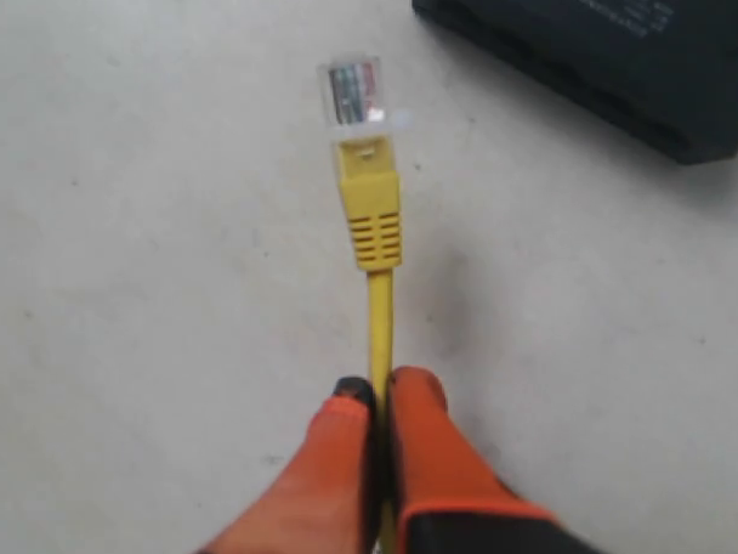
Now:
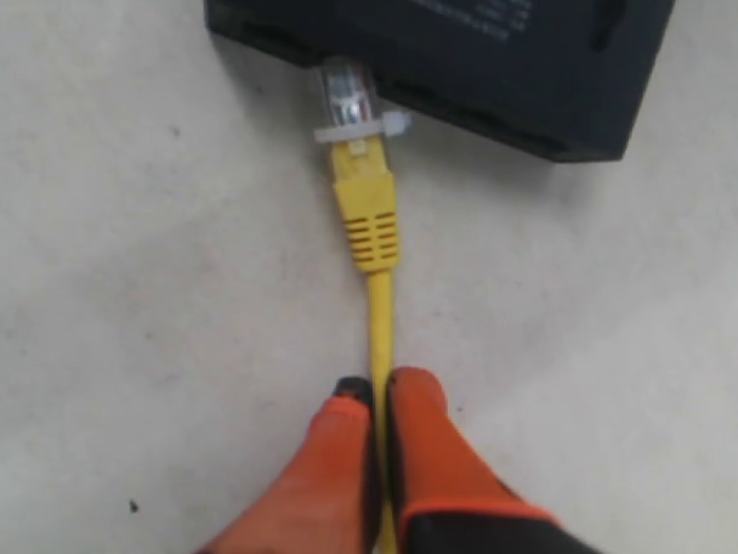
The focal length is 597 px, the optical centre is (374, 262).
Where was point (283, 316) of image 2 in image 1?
[528, 286]
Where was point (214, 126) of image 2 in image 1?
[444, 154]
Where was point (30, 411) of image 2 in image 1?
hidden
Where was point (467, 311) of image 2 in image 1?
[691, 251]
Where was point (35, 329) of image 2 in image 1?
[356, 328]
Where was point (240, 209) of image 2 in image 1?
[477, 210]
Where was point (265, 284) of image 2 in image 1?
[508, 264]
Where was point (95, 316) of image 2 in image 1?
hidden
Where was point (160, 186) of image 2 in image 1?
[416, 207]
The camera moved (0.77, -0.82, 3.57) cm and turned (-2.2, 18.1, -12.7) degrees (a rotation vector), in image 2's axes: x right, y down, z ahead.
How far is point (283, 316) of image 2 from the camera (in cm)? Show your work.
Same point in image 1: (528, 286)
Lens distortion: small
Without the rotation = (528, 286) rotated by (2.2, -18.1, 12.7) degrees = (331, 274)
Shift in x = 331 - 283 = 48 px
Pixels from centre = 331 - 374 = -43 px
Depth = (focal length × move right - pixels from centre × move ahead) / shift = (597 × 0.77 - (-43) × 3.57) / 48 = (459.69 - (-153.51)) / 48 = 613.2 / 48 = 12.8 cm
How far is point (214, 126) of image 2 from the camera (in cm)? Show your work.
Same point in image 1: (444, 154)
Lens distortion: small
Without the rotation = (444, 154) rotated by (2.2, -18.1, 12.7) degrees = (280, 127)
Shift in x = 280 - 214 = 66 px
Pixels from centre = 280 - 374 = -94 px
Depth = (focal length × move right - pixels from centre × move ahead) / shift = (597 × 0.77 - (-94) × 3.57) / 66 = (459.69 - (-335.58)) / 66 = 795.27 / 66 = 12.0 cm
